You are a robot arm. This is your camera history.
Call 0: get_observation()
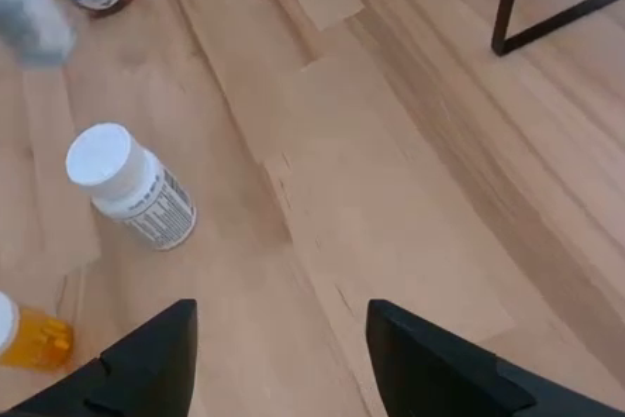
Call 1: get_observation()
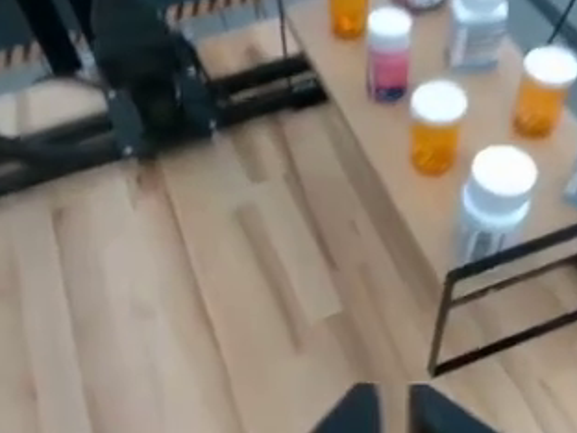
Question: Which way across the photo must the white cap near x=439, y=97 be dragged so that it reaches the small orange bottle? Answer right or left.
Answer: right

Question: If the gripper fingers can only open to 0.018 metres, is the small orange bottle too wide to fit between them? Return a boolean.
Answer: True

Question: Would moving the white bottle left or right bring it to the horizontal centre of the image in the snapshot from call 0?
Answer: right

